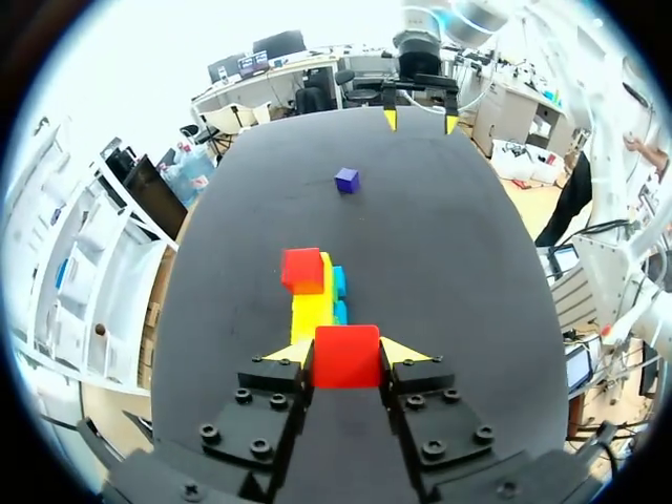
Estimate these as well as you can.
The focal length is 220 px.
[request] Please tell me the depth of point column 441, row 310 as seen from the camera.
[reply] 26.1 centimeters
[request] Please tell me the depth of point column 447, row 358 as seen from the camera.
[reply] 22.8 centimeters
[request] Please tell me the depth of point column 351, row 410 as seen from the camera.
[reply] 21.0 centimeters
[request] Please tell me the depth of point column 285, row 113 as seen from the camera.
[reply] 240.4 centimeters
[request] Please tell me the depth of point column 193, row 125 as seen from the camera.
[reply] 141.3 centimeters
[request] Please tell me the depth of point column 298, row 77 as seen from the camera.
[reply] 201.1 centimeters
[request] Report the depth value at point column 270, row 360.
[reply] 8.2 centimeters
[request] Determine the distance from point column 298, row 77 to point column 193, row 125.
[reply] 142.8 centimeters
